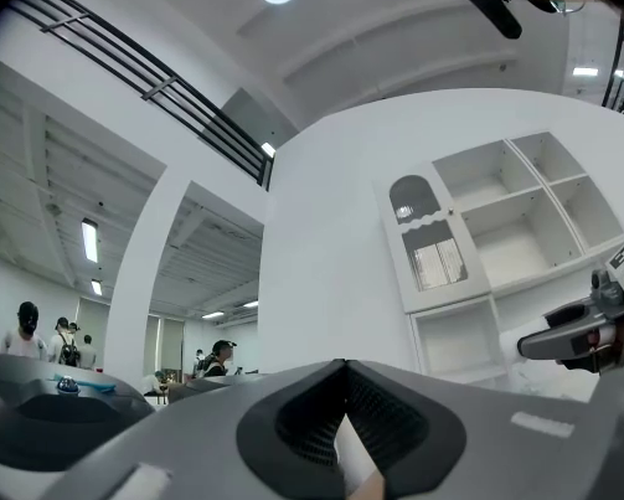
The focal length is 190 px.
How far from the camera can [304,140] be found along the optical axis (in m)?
2.093

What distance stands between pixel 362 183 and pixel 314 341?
1.064 m

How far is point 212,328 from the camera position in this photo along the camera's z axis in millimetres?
5905

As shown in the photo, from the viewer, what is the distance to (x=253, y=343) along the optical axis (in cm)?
465.7

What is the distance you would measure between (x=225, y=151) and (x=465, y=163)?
2.146 metres

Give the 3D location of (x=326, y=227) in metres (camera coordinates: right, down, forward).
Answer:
(0.098, -0.152, 1.258)

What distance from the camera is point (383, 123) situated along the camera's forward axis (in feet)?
4.514

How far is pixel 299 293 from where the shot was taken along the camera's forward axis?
3.910ft

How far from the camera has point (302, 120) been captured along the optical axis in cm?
354.9

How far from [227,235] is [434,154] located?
2.279 metres

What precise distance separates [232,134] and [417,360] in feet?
8.886

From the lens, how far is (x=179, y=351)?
4.858m

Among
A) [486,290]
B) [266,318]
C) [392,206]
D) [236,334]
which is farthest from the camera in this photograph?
[236,334]

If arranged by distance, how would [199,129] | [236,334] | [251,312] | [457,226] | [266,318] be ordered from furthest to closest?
1. [236,334]
2. [251,312]
3. [199,129]
4. [266,318]
5. [457,226]

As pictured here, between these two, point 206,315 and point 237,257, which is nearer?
point 237,257

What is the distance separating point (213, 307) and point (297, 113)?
4.936 metres

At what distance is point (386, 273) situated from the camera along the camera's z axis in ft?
2.848

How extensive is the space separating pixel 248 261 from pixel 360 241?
2.264m

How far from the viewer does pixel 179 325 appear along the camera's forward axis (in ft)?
17.063

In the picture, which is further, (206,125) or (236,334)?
(236,334)

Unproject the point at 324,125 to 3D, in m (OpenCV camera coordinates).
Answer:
(0.099, -1.420, 1.973)

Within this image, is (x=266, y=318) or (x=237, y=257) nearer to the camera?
(x=266, y=318)

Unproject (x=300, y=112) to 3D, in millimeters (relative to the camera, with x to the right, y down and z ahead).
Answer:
(-320, -2906, 3591)
